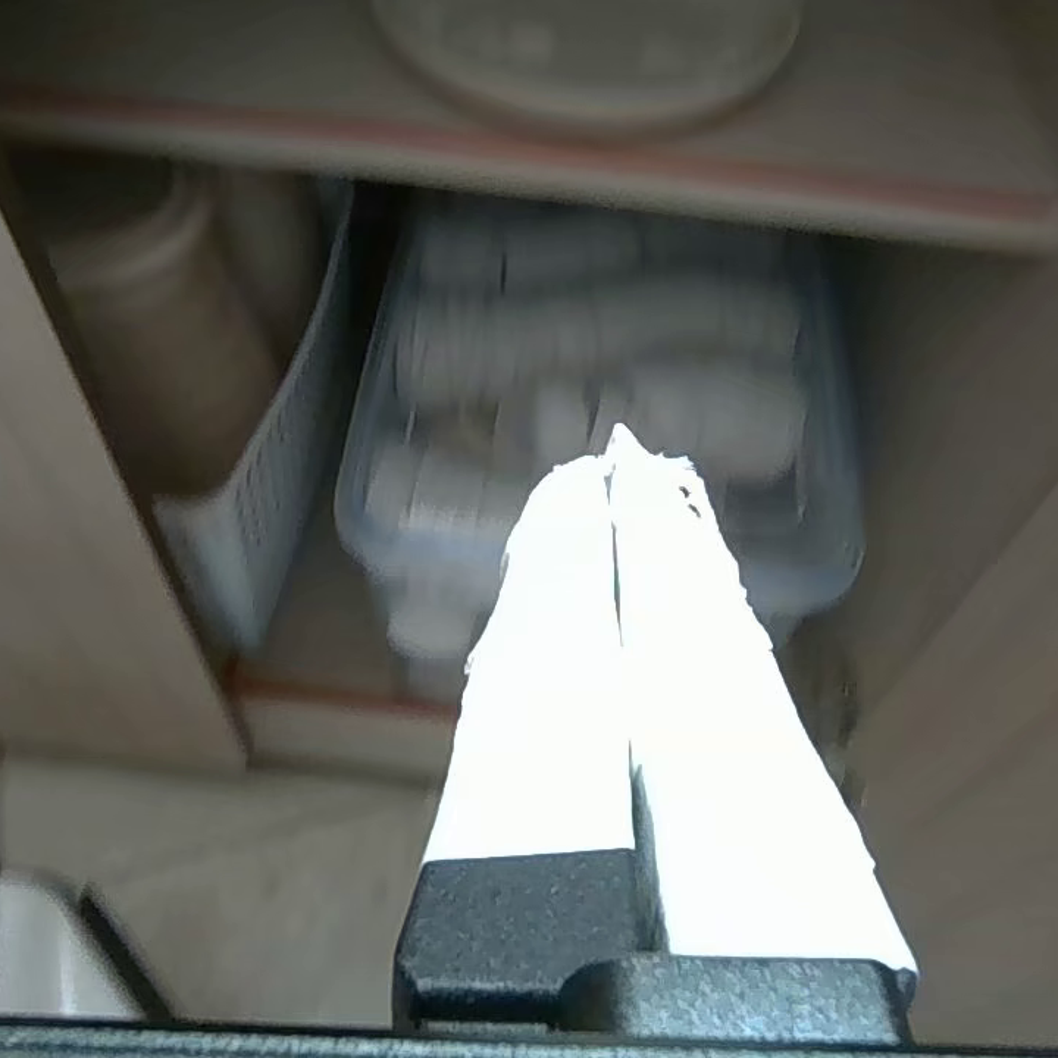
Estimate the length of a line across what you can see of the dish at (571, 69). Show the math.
Real size ≈ 16.7 cm
Opposite edges: (410, 69), (779, 69)
Size in pixels = 779 - 410 = 369 px
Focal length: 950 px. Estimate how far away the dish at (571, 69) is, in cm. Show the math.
Distance from the camera = focal length · real size / size in pixels = 950 · 16.7 / 369 = 43.0 cm
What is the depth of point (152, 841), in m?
0.71
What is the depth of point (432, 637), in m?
0.62
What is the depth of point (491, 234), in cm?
68.4
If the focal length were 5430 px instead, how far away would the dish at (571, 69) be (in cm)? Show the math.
Distance from the camera = focal length · real size / size in pixels = 5430 · 16.7 / 369 = 245.7 cm
